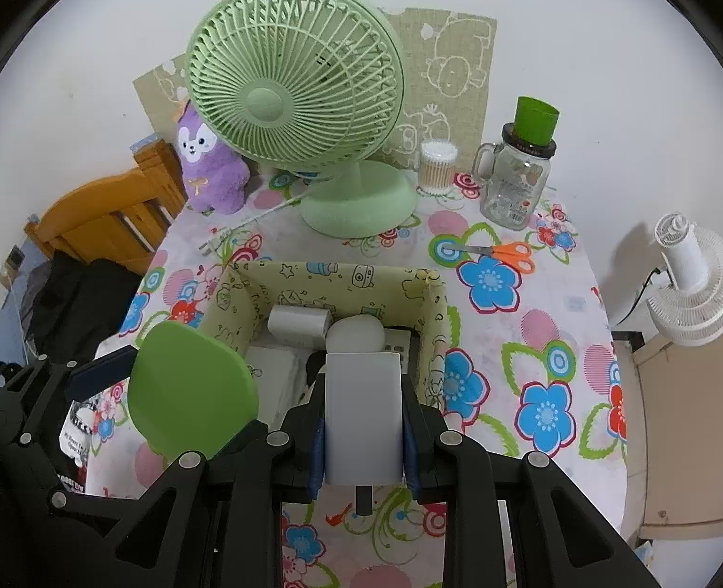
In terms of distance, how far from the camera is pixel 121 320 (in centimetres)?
62.4

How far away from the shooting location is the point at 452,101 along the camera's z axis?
354mm

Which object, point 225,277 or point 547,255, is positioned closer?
point 225,277

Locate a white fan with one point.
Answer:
(695, 289)

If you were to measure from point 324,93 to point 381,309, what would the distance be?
0.622 feet

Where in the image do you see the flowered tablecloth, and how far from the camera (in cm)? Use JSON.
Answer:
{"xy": [529, 365], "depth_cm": 26.6}

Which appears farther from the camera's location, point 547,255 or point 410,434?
point 547,255

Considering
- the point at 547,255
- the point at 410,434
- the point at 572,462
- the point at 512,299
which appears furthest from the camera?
the point at 547,255

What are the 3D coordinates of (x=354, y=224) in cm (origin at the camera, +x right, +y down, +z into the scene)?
(-0.9, -9.3, 38.1)

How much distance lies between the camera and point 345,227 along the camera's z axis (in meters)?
0.382

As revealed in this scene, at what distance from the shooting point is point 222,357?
0.125 metres

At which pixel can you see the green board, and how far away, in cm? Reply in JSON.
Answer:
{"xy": [191, 389], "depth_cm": 12.0}

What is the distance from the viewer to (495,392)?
25.6 cm

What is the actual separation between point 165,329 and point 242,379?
6.0cm

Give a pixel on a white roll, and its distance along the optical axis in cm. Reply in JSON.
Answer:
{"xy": [298, 322], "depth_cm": 25.7}

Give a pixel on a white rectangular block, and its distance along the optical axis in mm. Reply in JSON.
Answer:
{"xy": [362, 412], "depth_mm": 87}

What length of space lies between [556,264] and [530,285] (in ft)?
0.220

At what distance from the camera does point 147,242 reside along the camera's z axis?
663mm

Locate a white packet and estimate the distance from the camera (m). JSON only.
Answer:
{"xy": [275, 374], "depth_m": 0.249}

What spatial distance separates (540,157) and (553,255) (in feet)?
0.474

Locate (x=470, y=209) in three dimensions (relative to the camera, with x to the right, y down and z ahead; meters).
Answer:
(0.161, -0.127, 0.398)

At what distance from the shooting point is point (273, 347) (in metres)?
0.287

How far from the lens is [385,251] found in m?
0.363
